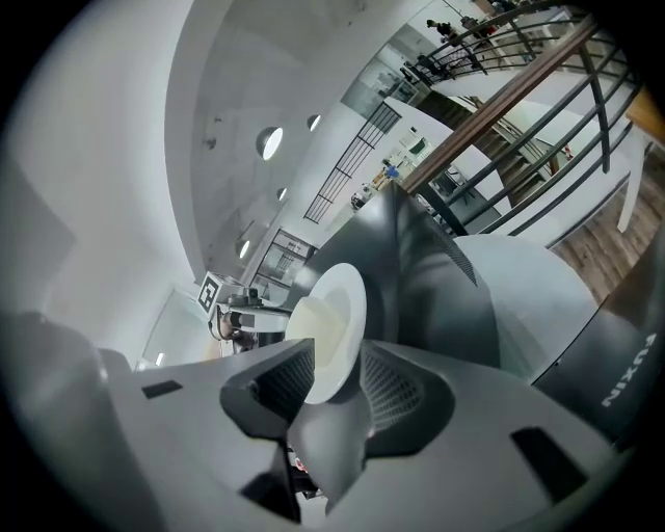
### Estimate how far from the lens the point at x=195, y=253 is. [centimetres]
128.3 centimetres.

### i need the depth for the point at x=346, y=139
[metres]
4.287 metres.

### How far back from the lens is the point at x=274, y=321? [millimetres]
216 millimetres.

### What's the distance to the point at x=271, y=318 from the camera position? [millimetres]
217 millimetres.

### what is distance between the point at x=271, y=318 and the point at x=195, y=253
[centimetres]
169.7 centimetres.

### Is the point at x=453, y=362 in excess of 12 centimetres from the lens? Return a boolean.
False

